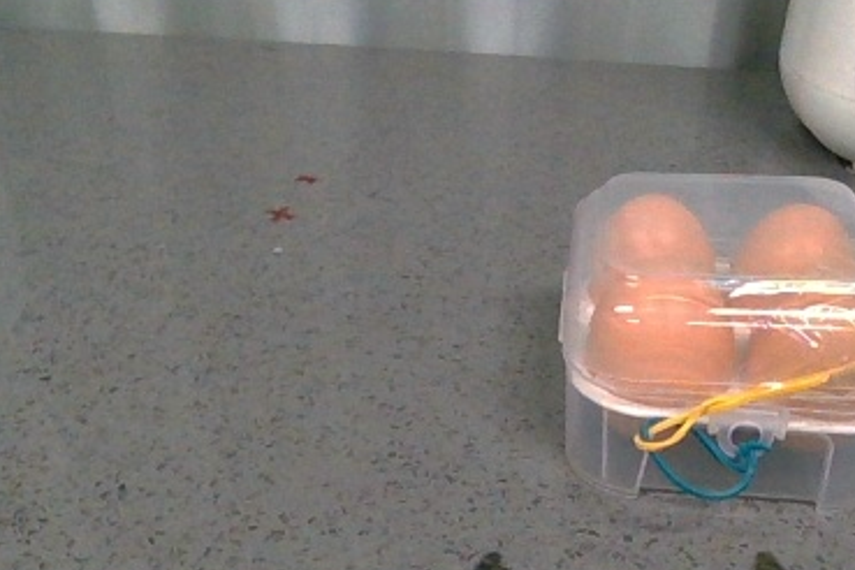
Side to side, the width of the egg at pixel (661, 341) is about 39 millimeters.
